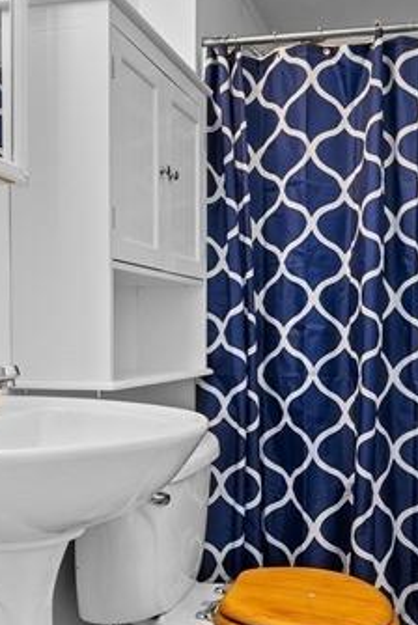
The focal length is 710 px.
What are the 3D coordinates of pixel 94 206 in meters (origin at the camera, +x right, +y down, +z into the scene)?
(-0.24, -0.23, 1.58)

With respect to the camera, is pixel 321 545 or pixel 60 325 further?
pixel 321 545

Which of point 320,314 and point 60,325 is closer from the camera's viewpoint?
point 60,325

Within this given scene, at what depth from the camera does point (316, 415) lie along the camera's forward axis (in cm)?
191

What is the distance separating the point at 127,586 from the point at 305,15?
2.27 meters

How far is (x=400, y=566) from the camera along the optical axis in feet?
6.00

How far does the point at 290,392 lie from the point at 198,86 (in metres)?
0.89

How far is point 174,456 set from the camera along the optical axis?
1.03m

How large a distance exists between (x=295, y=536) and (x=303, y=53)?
1.34 meters

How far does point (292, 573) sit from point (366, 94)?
127cm

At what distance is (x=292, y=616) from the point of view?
1493mm

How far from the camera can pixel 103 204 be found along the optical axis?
1575 millimetres

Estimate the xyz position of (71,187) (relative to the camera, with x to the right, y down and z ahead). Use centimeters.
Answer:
(-29, -27, 159)

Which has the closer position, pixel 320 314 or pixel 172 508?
pixel 172 508

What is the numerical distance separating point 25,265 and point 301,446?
86 cm

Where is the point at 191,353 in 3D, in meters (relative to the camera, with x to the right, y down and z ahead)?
(-0.05, 0.12, 2.04)

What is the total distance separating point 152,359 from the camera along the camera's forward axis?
6.92 feet

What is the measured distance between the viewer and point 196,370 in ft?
6.51

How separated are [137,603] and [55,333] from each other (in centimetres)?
62

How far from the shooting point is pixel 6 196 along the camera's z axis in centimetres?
159

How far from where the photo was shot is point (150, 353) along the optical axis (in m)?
2.11
